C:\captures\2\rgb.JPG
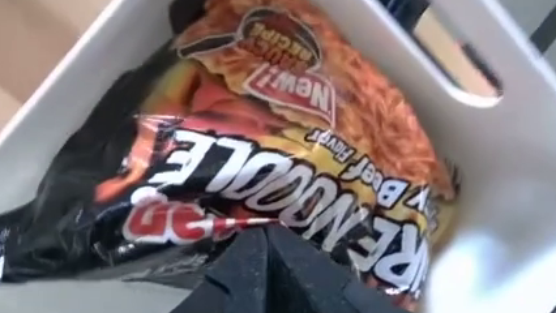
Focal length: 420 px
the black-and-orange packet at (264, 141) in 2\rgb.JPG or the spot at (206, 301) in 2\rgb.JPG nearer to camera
spot at (206, 301) in 2\rgb.JPG

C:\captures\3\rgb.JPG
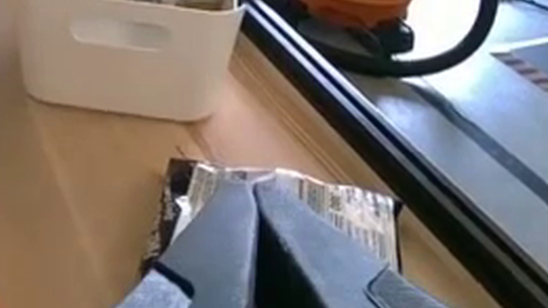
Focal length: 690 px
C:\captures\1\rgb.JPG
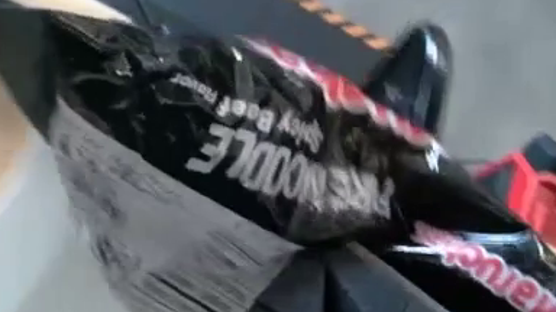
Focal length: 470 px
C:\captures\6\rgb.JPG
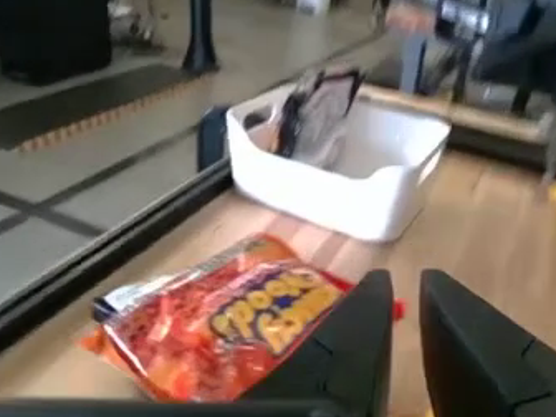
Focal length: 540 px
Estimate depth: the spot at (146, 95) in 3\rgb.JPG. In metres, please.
0.415

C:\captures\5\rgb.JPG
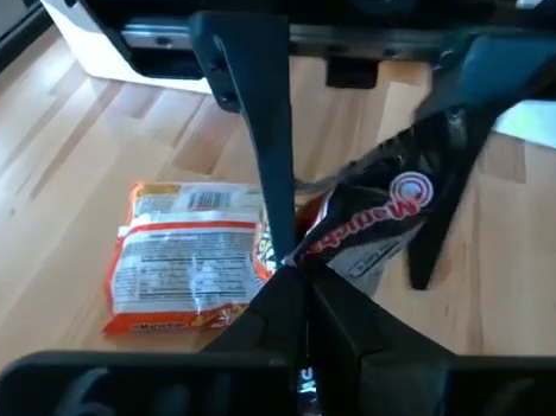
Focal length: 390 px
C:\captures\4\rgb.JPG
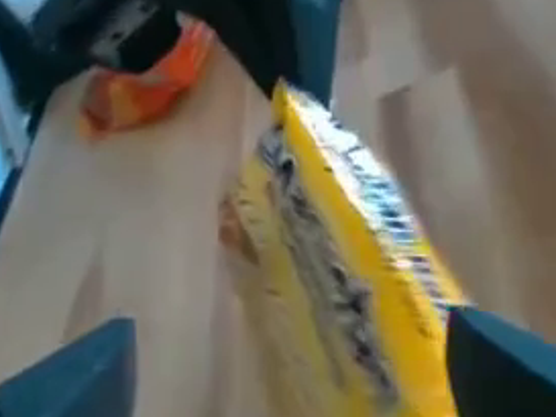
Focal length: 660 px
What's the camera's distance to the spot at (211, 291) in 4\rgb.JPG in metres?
0.346

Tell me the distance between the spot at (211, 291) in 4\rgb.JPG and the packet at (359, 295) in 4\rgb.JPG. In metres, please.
0.178

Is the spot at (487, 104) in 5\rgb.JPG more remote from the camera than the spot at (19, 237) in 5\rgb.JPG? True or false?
False

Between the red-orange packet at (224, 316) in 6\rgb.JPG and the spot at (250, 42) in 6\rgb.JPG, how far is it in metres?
4.389

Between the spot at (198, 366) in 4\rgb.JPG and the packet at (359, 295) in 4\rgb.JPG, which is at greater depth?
spot at (198, 366) in 4\rgb.JPG

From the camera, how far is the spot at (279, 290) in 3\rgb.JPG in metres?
0.084

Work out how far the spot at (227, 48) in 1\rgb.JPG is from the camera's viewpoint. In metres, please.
0.101

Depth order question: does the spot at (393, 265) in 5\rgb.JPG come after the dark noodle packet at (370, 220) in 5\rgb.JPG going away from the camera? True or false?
True

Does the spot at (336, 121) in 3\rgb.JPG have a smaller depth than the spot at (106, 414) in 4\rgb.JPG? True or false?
False

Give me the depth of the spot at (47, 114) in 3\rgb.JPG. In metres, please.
0.404

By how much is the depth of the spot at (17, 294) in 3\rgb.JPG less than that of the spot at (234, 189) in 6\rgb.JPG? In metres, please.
0.265

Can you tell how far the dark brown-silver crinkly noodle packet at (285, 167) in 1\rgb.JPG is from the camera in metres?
0.097

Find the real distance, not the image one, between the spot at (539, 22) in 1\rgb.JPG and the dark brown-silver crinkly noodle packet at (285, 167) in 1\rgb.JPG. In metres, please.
1.554

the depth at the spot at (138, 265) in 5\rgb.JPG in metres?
0.256

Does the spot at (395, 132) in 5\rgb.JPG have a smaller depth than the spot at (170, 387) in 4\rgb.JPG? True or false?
False

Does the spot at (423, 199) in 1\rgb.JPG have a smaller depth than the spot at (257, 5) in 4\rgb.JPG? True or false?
True

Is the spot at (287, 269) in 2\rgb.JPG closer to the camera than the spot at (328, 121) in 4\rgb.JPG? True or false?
True

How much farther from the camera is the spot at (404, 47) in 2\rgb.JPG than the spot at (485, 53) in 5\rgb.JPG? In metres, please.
0.023

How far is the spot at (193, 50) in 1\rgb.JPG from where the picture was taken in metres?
0.099

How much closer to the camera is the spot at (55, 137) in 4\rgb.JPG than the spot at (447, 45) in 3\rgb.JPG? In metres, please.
1.908

